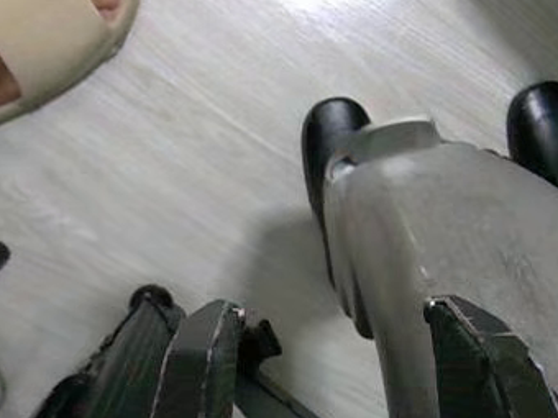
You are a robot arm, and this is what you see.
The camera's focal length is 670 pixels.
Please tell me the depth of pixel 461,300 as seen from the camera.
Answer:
Approx. 0.107 m.
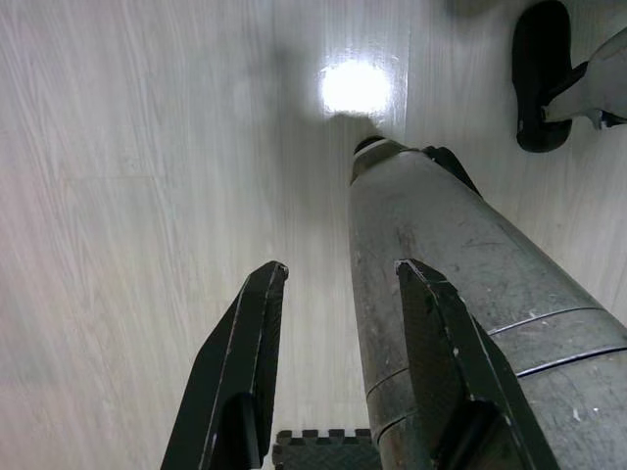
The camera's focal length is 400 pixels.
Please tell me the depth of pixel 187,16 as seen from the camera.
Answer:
Approx. 0.579 m.
